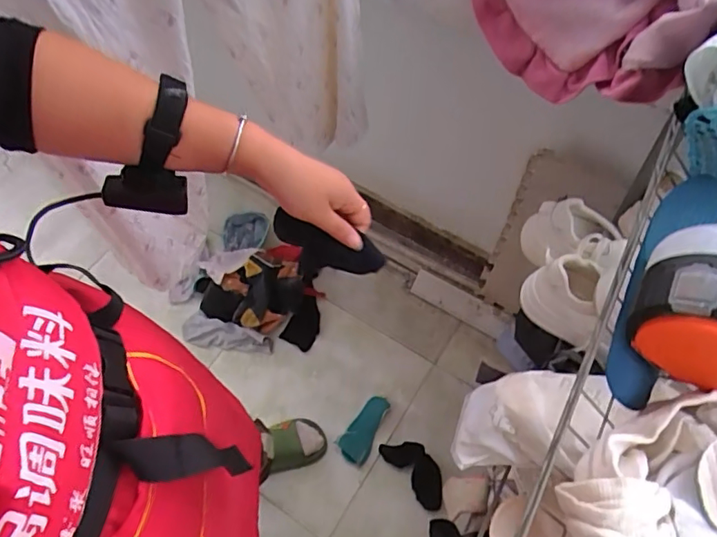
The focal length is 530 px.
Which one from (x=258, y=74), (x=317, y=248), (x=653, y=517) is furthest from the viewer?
(x=258, y=74)

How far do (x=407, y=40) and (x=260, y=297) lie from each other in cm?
76.2

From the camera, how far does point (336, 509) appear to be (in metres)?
1.255

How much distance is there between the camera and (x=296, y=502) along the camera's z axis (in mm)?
1271

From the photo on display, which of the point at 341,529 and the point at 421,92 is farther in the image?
the point at 341,529

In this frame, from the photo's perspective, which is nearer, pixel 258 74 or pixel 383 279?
pixel 258 74

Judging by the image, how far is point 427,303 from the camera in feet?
4.831

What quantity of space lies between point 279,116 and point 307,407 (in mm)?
795

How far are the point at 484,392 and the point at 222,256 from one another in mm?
1013

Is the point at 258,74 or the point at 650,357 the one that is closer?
the point at 650,357

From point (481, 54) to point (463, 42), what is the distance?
2.26 inches

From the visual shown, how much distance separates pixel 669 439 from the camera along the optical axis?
403 mm

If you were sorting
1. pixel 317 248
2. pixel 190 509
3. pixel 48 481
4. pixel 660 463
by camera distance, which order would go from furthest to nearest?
pixel 317 248, pixel 190 509, pixel 660 463, pixel 48 481

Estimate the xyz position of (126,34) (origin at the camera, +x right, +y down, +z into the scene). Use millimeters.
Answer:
(-230, -233, 526)

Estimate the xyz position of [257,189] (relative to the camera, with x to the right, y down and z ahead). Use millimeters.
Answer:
(-314, -245, 1642)

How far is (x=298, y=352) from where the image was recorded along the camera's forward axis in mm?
1422

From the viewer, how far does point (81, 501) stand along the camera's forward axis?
1.020 feet

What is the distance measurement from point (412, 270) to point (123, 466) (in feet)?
3.861

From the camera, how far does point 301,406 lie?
1335 mm

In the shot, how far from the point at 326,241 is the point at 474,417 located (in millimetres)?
279

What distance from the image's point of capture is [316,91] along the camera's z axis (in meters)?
0.754

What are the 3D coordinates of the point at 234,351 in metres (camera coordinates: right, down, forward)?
(-0.333, 0.224, 1.423)

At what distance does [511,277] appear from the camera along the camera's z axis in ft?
4.366
